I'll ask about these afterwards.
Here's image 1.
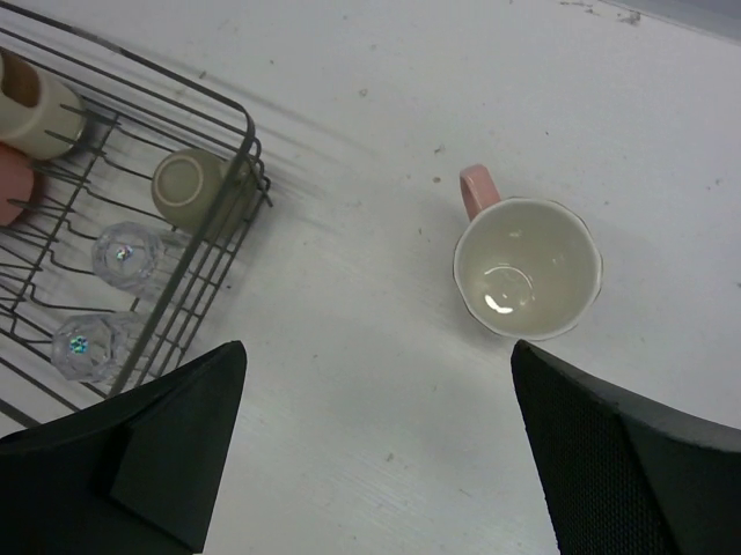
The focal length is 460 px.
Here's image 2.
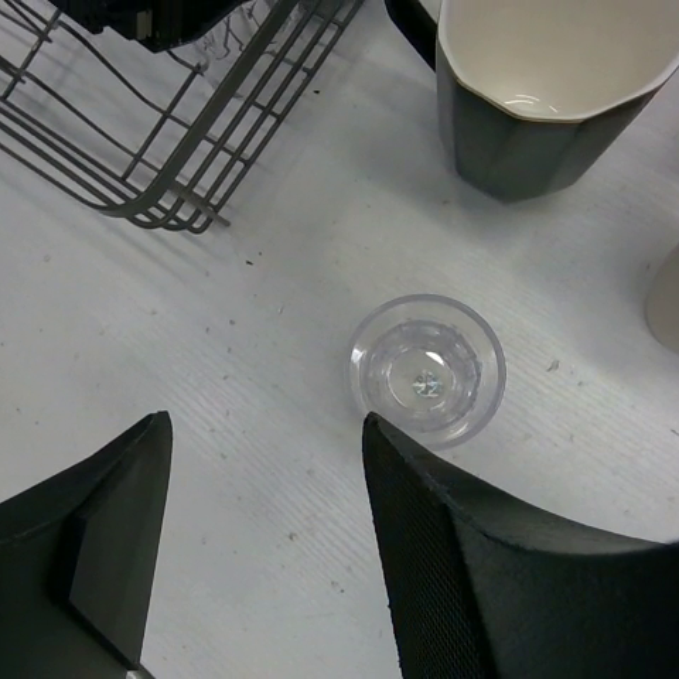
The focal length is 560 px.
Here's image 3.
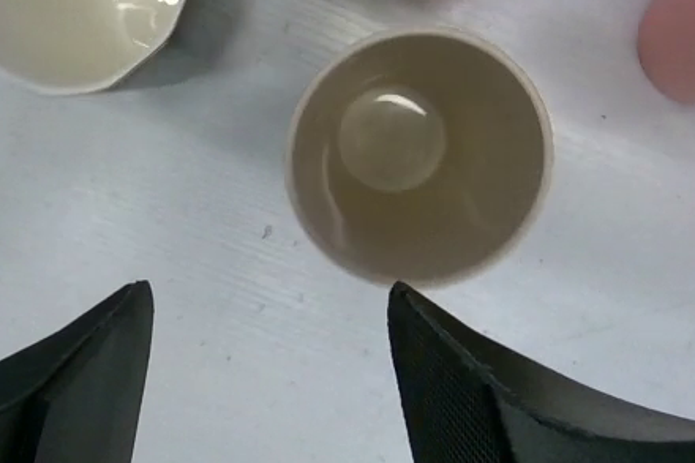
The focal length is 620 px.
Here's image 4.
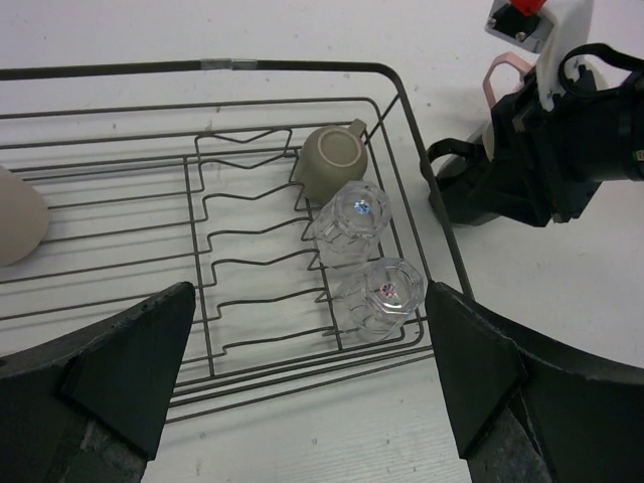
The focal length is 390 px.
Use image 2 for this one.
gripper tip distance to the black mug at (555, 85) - 6 inches
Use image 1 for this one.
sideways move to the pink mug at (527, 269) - 4 inches to the right
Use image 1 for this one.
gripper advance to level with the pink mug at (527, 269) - 5 inches
